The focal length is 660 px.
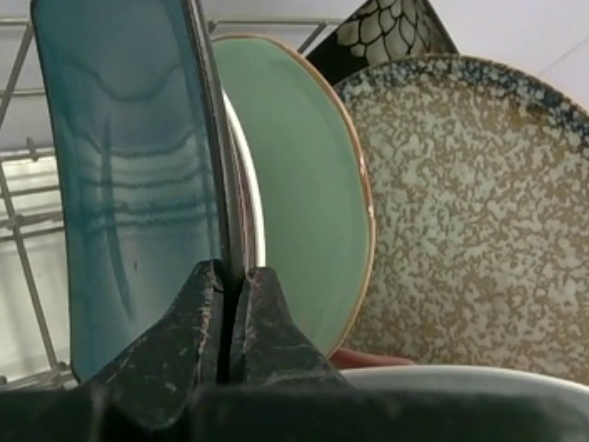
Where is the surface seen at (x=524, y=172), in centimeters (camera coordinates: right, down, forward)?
(11.1, -2.3, 32.0)

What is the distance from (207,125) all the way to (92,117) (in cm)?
8.1

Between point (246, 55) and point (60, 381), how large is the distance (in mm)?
218

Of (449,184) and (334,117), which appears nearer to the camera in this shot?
(334,117)

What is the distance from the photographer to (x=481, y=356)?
34.6 centimetres

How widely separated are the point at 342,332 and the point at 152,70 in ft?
0.611

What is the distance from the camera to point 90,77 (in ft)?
0.688

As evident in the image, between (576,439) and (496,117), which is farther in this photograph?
(496,117)

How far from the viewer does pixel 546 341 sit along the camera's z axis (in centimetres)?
32.1

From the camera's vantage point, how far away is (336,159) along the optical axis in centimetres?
32.0

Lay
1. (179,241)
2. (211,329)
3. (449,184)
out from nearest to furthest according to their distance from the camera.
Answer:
(211,329), (179,241), (449,184)

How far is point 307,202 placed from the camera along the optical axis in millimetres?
339

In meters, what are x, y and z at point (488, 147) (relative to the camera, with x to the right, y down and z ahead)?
(0.097, -0.037, 0.333)

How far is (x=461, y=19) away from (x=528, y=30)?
0.349 ft

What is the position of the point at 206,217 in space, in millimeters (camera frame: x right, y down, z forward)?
(-22, -1, 164)

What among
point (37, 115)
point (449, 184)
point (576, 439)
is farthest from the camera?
point (37, 115)

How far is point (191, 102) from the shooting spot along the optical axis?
16.3cm

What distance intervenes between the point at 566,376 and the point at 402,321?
0.093m

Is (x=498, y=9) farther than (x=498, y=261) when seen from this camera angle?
Yes

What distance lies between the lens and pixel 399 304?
38.0 cm

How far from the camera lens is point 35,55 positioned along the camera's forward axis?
0.354 metres

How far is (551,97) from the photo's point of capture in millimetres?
296

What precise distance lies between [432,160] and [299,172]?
0.074 m
